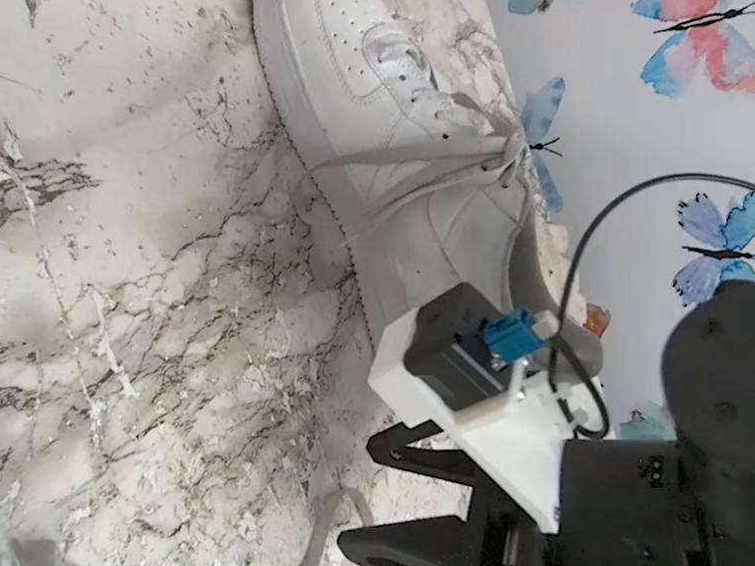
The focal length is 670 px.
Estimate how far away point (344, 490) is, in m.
0.36
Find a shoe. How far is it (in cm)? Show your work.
Position in the image: (422, 169)
Edge pixels: (313, 176), (479, 107)
Apparent size = sqrt((479 - 313)^2 + (176 - 107)^2) = 180 px
Physical size ≈ 10.2 cm
Depth = focal length * physical size / apparent size = 670 * 10.2 / 180 = 38.0 cm
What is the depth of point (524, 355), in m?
0.24
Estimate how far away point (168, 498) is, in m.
0.28
